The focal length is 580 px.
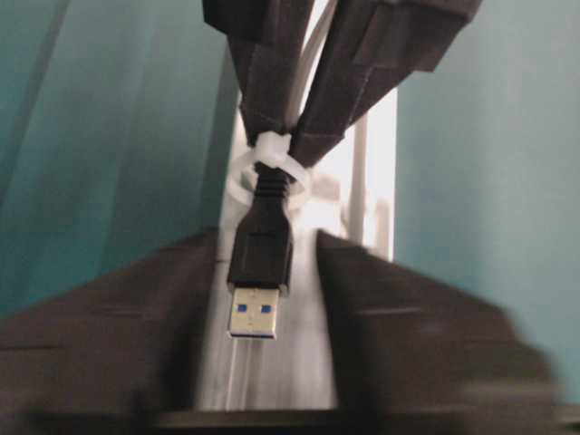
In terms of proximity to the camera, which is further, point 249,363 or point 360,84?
point 249,363

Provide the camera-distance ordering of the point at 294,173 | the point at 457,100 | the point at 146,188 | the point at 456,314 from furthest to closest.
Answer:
the point at 457,100 > the point at 146,188 > the point at 294,173 > the point at 456,314

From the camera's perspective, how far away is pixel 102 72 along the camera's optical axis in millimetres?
244

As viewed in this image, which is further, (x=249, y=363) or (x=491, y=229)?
(x=491, y=229)

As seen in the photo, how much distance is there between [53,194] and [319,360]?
0.120 meters

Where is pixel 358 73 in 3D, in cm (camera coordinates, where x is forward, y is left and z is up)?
(12.4, -1.7, 3.0)

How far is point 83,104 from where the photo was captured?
0.238m

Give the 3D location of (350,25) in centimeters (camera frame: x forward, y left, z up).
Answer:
(11.4, -1.4, 3.7)

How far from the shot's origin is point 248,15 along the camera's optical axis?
0.115 m

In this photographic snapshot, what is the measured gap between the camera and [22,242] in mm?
214

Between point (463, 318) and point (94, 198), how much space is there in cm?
16.9

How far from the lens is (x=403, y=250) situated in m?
0.224

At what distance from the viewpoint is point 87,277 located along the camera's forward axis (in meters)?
0.211

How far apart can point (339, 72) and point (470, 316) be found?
0.201 feet

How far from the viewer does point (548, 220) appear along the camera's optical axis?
234 mm

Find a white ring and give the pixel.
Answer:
[273, 154]

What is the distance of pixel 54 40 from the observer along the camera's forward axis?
9.79 inches

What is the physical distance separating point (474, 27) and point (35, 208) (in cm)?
20.8
